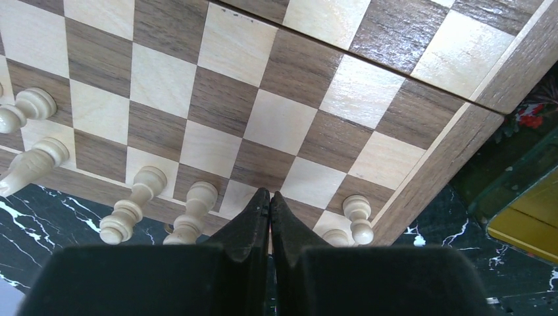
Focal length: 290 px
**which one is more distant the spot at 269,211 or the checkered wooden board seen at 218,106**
The checkered wooden board seen at 218,106

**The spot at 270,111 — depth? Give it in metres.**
0.14 m

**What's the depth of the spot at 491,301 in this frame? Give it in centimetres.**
26 cm

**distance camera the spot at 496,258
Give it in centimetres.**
22 cm

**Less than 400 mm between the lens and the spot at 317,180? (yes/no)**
Yes

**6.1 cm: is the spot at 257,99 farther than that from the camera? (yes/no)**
Yes

